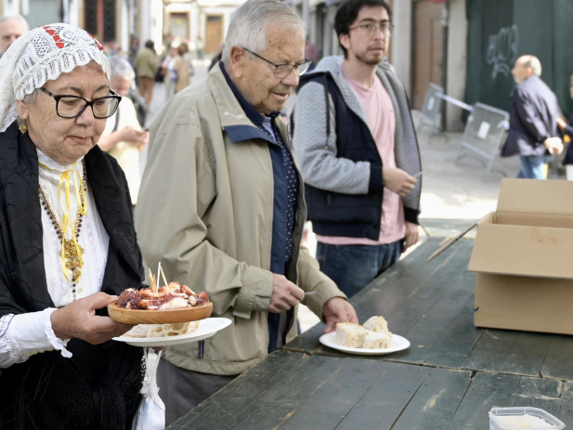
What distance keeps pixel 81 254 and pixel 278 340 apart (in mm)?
1090

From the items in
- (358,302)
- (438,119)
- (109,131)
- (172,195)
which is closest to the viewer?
(172,195)

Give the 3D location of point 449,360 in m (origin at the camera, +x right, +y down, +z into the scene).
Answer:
(0.54, 0.48, 3.05)

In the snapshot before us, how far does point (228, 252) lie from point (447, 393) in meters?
0.83

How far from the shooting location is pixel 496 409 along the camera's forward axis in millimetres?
2314

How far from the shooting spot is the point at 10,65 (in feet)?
7.20

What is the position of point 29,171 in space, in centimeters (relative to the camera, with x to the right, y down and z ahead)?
(-62, -10, 218)

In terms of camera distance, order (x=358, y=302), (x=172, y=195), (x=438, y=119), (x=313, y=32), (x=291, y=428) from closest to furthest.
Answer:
(x=291, y=428) < (x=172, y=195) < (x=358, y=302) < (x=438, y=119) < (x=313, y=32)

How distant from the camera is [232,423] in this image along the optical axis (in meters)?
2.41

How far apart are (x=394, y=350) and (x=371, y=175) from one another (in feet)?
4.04

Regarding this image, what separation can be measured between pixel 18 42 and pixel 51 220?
44 centimetres

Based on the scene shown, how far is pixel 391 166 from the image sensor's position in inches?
174

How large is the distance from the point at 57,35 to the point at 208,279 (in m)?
0.98

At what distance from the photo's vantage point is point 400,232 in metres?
4.46

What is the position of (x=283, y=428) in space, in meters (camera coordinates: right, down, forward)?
(-0.01, 0.56, 2.40)

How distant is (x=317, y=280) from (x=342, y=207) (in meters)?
0.97

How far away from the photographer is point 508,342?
331 cm

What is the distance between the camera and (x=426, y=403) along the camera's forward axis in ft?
8.63

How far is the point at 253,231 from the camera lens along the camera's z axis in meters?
2.99

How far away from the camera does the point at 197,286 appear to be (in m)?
2.90

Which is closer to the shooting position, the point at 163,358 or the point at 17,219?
the point at 17,219

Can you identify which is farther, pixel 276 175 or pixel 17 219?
pixel 276 175

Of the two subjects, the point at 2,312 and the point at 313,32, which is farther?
the point at 313,32
